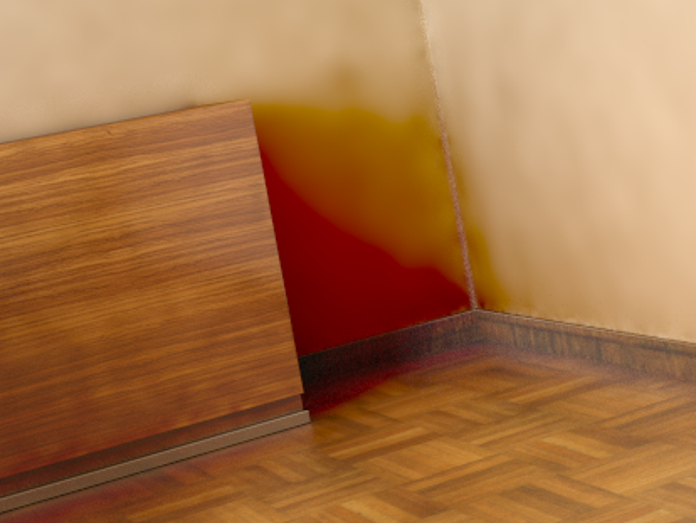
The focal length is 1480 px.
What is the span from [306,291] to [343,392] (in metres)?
0.35

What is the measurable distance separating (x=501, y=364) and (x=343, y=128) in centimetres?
87

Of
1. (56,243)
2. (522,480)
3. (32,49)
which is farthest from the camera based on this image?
(32,49)

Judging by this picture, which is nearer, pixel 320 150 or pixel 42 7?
pixel 42 7

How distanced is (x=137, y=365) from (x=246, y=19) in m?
1.15

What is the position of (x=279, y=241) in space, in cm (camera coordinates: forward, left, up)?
(451, 21, 6)

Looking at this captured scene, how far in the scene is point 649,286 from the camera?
12.7 feet

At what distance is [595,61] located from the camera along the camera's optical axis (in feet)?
12.6

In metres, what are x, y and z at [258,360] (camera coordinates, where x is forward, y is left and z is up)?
(4.03, 0.24, -0.26)

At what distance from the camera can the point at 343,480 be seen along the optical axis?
3.50 metres

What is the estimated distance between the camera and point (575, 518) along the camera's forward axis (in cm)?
293

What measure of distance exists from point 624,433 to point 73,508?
4.40 feet

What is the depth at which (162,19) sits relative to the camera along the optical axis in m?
4.33

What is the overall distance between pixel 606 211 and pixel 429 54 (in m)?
0.97

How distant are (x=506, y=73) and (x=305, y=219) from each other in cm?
77

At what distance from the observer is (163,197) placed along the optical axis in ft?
12.8

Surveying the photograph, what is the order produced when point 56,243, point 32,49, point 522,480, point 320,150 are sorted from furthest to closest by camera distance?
point 320,150
point 32,49
point 56,243
point 522,480

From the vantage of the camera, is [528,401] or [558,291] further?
[558,291]

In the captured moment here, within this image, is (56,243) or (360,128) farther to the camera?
(360,128)

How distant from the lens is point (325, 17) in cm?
453

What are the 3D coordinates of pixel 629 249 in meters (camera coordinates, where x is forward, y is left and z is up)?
(3.92, -0.74, 0.03)

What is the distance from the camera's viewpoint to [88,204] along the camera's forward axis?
150 inches

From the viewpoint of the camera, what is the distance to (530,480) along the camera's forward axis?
3231mm
